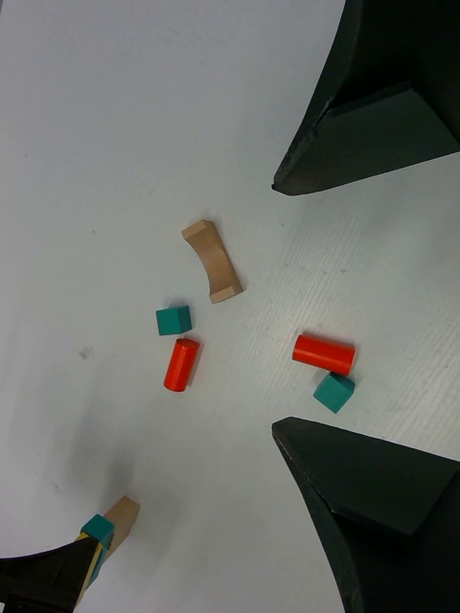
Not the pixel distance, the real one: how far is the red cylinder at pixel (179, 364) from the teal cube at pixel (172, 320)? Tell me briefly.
~4.3 cm

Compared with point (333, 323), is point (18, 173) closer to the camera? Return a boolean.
false

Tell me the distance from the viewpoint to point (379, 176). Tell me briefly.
30.6 cm or so.

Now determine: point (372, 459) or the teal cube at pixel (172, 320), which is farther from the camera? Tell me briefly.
The teal cube at pixel (172, 320) is further.

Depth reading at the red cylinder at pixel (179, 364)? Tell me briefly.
It's 36.8 cm away.

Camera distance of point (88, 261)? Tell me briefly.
42.2 cm or so.

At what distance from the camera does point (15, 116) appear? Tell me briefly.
The camera is 43.6 cm from point (15, 116).

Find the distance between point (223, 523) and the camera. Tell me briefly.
Close to 40.1 cm.

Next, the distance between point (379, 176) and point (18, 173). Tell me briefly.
Somewhere around 40.1 cm.

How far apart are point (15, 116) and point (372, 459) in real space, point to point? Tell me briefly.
Looks like 51.3 cm.

